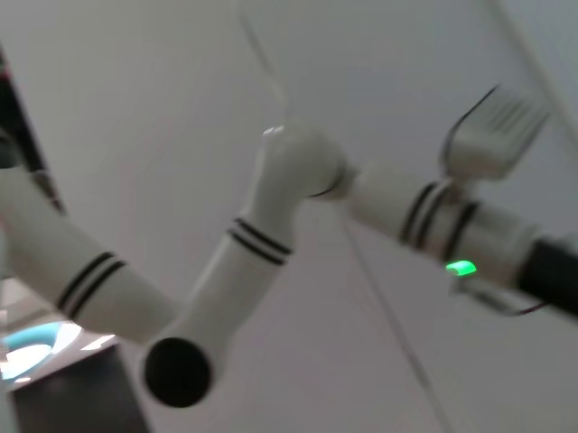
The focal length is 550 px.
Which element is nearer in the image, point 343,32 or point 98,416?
point 343,32

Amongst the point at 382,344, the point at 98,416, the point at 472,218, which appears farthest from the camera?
the point at 98,416

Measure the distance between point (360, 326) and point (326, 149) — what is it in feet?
1.28

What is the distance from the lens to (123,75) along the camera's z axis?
2.915 feet

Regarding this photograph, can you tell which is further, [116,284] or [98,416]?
[98,416]

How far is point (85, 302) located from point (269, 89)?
49.9 cm

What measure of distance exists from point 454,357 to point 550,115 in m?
0.39

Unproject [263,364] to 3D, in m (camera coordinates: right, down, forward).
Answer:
(-0.047, 0.216, 0.803)

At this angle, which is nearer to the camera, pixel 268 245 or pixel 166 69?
pixel 268 245

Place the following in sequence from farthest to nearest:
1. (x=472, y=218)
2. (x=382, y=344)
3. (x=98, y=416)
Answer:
(x=98, y=416) > (x=382, y=344) > (x=472, y=218)

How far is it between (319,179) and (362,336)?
0.39m

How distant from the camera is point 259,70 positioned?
0.87 m

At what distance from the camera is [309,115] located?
85.1 centimetres

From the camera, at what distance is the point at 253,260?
47.9 centimetres

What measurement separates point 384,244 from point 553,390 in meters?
0.31

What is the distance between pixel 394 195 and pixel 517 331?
0.42 metres

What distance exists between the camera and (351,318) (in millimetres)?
803

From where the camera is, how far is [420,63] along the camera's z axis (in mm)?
847

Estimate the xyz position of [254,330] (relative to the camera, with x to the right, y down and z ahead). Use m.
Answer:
(-0.061, 0.168, 0.811)

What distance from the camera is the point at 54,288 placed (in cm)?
46.9

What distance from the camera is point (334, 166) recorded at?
0.49m

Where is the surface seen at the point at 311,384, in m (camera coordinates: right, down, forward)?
(0.023, 0.243, 0.797)

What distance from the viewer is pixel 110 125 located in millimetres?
878
